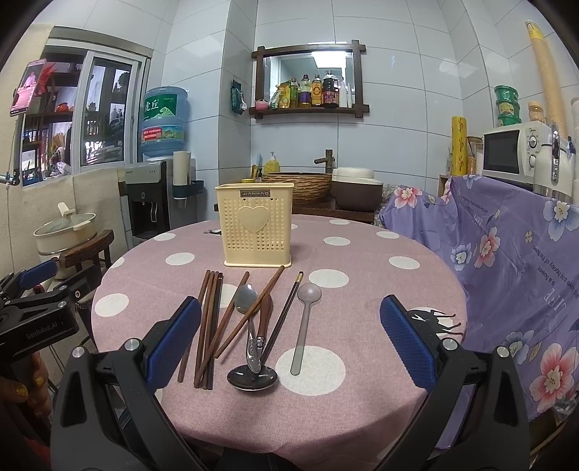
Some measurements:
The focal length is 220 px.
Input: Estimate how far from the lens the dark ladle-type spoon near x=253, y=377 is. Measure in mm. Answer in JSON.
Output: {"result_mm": 178}
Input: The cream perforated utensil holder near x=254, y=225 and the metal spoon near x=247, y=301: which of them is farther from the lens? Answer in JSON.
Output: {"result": "cream perforated utensil holder"}
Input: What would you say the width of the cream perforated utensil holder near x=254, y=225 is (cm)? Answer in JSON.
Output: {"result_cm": 13.2}
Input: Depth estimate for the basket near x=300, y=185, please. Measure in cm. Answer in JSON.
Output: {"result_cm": 102.1}
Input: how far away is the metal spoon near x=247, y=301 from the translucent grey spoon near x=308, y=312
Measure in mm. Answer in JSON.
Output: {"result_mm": 86}
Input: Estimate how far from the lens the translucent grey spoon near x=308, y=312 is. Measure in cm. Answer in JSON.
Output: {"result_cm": 29.4}
